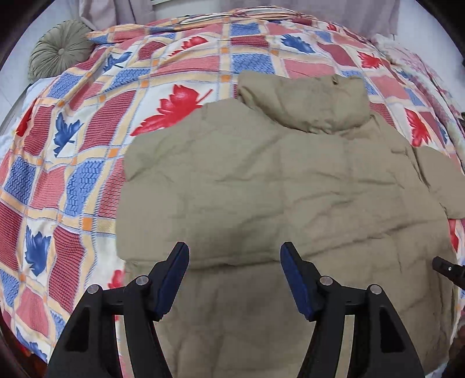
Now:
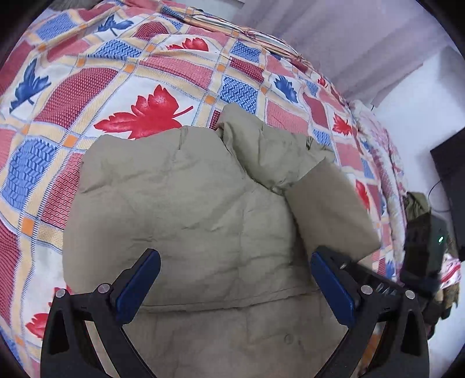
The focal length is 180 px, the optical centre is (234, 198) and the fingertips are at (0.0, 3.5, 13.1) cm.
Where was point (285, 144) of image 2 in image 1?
[307, 86]
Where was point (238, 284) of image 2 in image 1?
[286, 229]
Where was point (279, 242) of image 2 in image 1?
[329, 178]
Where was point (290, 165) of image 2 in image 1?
[320, 104]
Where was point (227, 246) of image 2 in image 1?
[267, 190]
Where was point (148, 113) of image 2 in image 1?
[174, 109]
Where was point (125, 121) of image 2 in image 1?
[156, 121]
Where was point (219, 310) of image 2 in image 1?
[269, 262]
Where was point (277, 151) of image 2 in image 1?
[300, 95]
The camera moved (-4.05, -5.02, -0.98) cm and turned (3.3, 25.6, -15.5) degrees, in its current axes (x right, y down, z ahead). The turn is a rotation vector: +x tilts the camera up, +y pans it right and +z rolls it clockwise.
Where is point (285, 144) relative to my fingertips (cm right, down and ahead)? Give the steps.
Same point in image 1: (307, 86)
Lens distortion: too large to triangulate
Depth by eye ≈ 28.3 cm
Right of the camera ≈ 8.5 cm
Down from the camera ≈ -9.0 cm
From the fingertips = (right, down, depth) − fingertips = (8.5, -9.0, 28.3) − (0.0, 3.5, 13.1) = (8.5, -12.5, 15.2) cm
Would closing now pinch that exact spot? no
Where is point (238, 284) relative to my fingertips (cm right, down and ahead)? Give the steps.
Same point in image 1: (286, 229)
Lens distortion: small
Corrected for the turn = (286, 229) rotated by (-3.3, -25.6, 15.5) degrees = (193, 241)
Disparity in x = 193 − 238 = -45 px
Pixels from centre = 193 − 234 = -41 px
Depth = (focal length × move right − pixels from centre × move ahead) / disparity = (180 × (-4.05) − (-41) × (-0.98)) / (-45) = (-729 − 40.18) / (-45) = -769.18 / (-45) = 17.1 cm
Right of the camera ≈ 0.5 cm
Down from the camera ≈ 8.9 cm
From the fingertips = (right, down, depth) − fingertips = (0.5, 8.9, 17.1) − (0.0, 3.5, 13.1) = (0.5, 5.4, 4.0) cm
Would closing now pinch that exact spot? no
